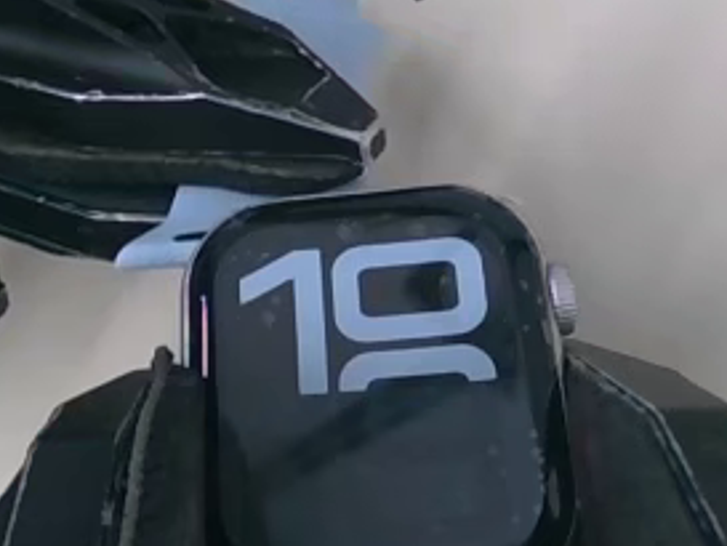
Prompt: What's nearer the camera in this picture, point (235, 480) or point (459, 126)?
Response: Point (235, 480) is in front.

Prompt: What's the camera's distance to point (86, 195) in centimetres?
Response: The depth is 11.2 centimetres.

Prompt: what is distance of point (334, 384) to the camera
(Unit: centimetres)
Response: About 9.4 centimetres from the camera.

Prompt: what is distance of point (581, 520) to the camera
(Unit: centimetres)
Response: Roughly 9.1 centimetres from the viewpoint.

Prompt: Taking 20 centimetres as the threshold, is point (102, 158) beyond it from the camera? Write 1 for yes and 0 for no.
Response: 0

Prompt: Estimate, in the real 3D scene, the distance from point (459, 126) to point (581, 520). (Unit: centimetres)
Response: Just about 10.2 centimetres.

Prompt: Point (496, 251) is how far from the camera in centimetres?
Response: Approximately 9.8 centimetres.

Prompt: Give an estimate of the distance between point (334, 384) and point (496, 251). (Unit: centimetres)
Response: 1.9 centimetres or so.

